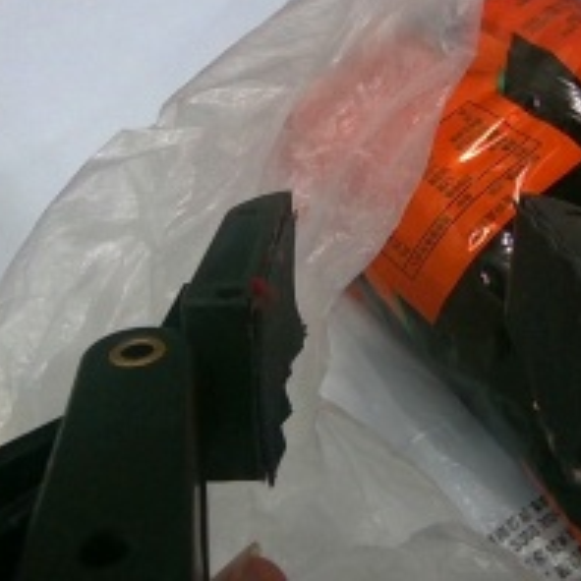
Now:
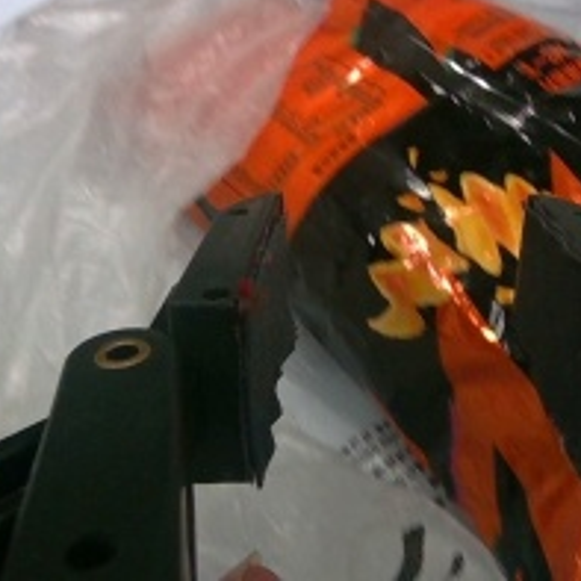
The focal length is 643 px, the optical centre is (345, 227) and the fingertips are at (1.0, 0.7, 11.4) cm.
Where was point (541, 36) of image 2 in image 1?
out of view
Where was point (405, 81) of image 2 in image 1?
[560, 130]
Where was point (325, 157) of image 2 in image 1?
[480, 220]
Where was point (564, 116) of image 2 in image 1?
out of view
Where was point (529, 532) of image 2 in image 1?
out of view
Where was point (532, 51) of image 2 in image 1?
out of view
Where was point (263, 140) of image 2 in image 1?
[416, 204]
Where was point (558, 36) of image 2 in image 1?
out of view
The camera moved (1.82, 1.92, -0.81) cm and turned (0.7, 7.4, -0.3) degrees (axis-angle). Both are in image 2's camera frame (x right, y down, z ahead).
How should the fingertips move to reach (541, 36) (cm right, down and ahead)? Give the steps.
Same point in image 1: out of view, so can't triangulate
Depth ~ 20.3 cm
Right of the camera = (x - centre x) * depth / focal length = (541 - 345) * 20.3 / 643 = 6.2 cm
Down from the camera = (y - centre y) * depth / focal length = (36 - 227) * 20.3 / 643 = -6.0 cm
Offset = (right, down, depth) - fingertips = (6.2, -6.0, 20.3) - (1.0, 0.7, 11.4) = (5.2, -6.7, 8.9) cm
Is that point where the fingertips would close? no
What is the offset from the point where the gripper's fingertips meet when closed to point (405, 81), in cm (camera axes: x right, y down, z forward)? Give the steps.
Same point in image 1: (560, 130)
Lens distortion: small
Corrected for the turn = (560, 130) rotated by (-0.7, -7.4, 0.3) degrees = (471, 142)
Parallax in x = 471 - 405 = 66 px
Pixels from centre = 471 - 345 = 126 px
Depth = (focal length * move right - pixels from centre * move ahead) / parallax = (643 * 1.82 - 126 * (-0.81)) / 66 = (1170.26 - (-102.06)) / 66 = 1272.32 / 66 = 19.3 cm
Right of the camera = (x - centre x) * depth / focal length = (405 - 345) * 19.3 / 643 = 1.8 cm
Down from the camera = (y - centre y) * depth / focal length = (81 - 227) * 19.3 / 643 = -4.4 cm
Offset = (right, down, depth) - fingertips = (1.8, -4.4, 19.3) - (1.0, 0.7, 11.4) = (0.8, -5.1, 7.9) cm
Is that point where the fingertips would close? no
